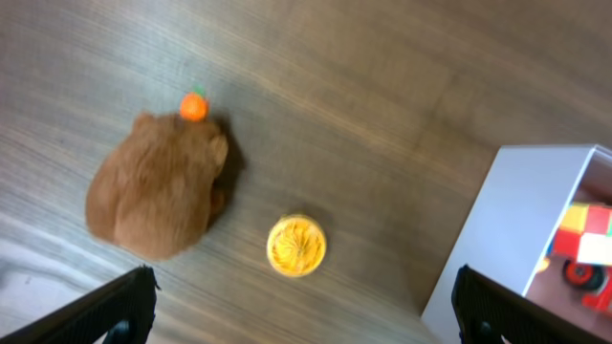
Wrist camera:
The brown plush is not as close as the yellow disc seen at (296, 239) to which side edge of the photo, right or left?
right
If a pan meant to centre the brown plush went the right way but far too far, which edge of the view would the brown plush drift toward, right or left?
right
